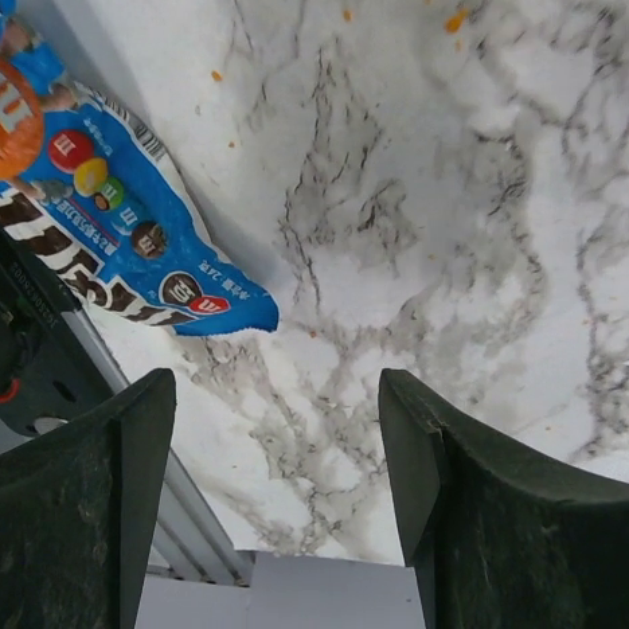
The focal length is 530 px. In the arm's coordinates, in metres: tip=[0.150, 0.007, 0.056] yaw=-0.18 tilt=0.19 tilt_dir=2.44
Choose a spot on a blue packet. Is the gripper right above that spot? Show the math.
Blue packet: at (66, 168)
Going straight down, the gripper lands at: (299, 271)
Gap right in the image: about -0.057 m
Gap up in the image: about 0.049 m
Image right, in the arm's axes = (cos(yaw), sin(yaw)) = (cos(-0.18), sin(-0.18)) = (0.984, -0.179)
Image up, in the arm's axes = (-sin(yaw), cos(yaw)) = (0.179, 0.984)
Move = gap right * image right + gap up * image up = -0.057 * (0.984, -0.179) + 0.049 * (0.179, 0.984) = (-0.047, 0.058) m
Goal = tip + move = (0.150, 0.007) + (-0.047, 0.058) = (0.103, 0.065) m
Length of the move = sqrt((-0.047)^2 + 0.058^2) = 0.075 m
Lined up (within 0.02 m)? 0.075 >= 0.02, so no
